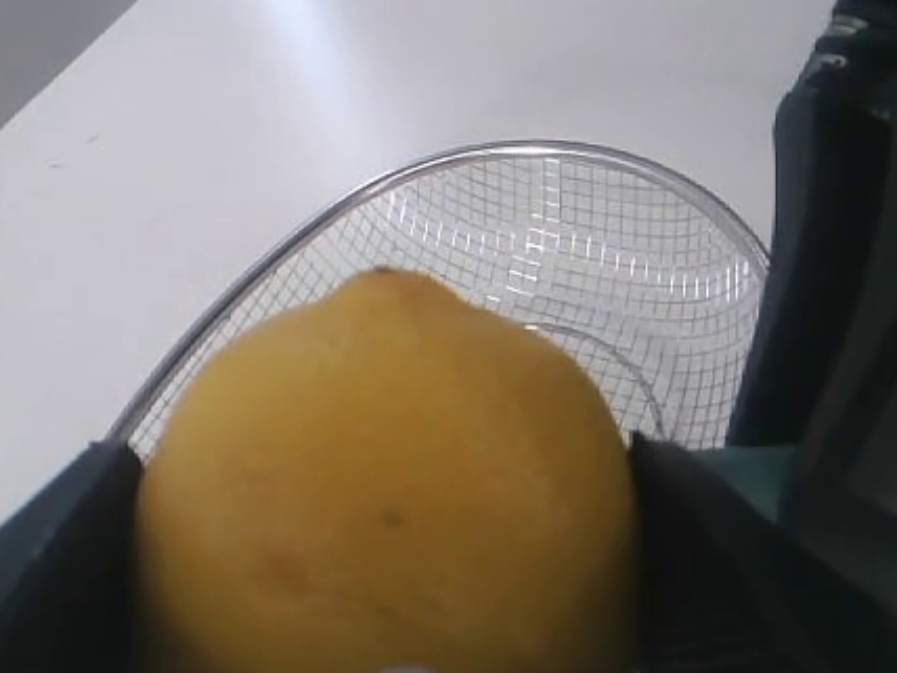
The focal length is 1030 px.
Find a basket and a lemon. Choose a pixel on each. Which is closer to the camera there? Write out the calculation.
Basket: pixel (589, 244), depth ≈ 37.7 cm
Lemon: pixel (388, 527), depth ≈ 8.6 cm
Comparison: 8.6 < 37.7
Answer: lemon
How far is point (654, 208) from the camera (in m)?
0.362
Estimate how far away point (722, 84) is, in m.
0.465
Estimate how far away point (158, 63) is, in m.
0.612
